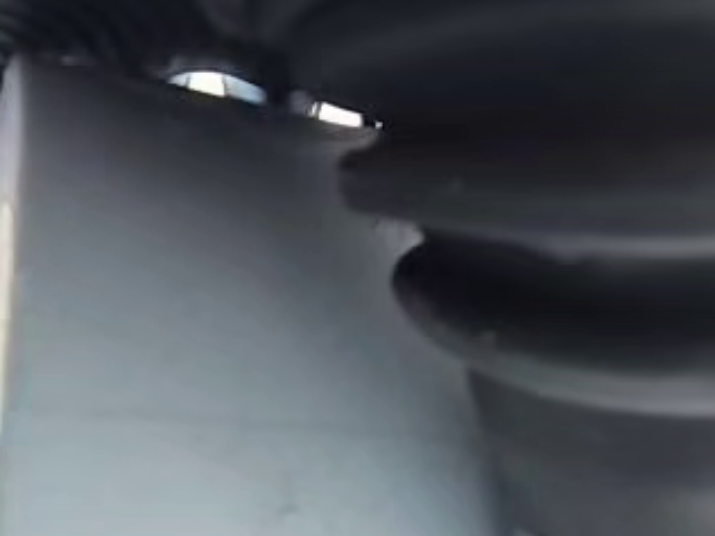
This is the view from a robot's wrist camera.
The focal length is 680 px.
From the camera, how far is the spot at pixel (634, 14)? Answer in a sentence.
The z-distance from the camera to the spot at pixel (634, 14) is 5.0 cm.
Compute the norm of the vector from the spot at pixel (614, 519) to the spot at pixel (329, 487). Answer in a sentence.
The direct distance between the spot at pixel (614, 519) and the spot at pixel (329, 487) works out to 2.7 cm.
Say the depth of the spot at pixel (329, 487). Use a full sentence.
The distance from the camera to the spot at pixel (329, 487) comes out to 7.0 cm.
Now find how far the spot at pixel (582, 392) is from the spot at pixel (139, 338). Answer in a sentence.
The segment joining the spot at pixel (139, 338) and the spot at pixel (582, 392) has a length of 4.1 cm.
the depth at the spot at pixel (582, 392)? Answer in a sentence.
The camera is separated from the spot at pixel (582, 392) by 5.8 cm.
